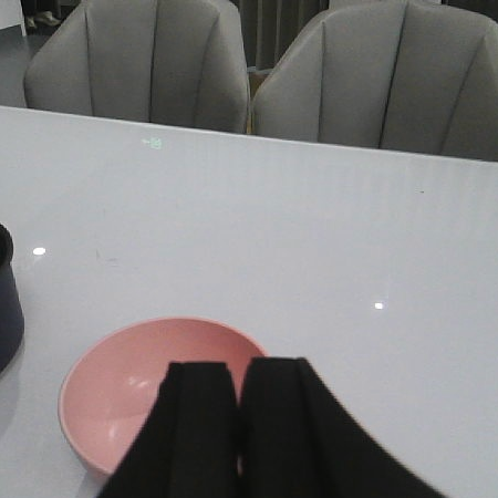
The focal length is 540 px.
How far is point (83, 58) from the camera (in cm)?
111.0
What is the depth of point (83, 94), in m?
1.126
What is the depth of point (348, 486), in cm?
7.4
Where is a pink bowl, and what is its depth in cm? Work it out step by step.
Location: (110, 387)
Endpoints: (64, 432), (232, 327)
Apparent span = √((232 - 64)² + (432 - 327)²) = 198 px
True span ≈ 13.0 cm
Distance from the camera = focal length · true span / apparent span = 540 · 13.0 / 198 = 35.5 cm
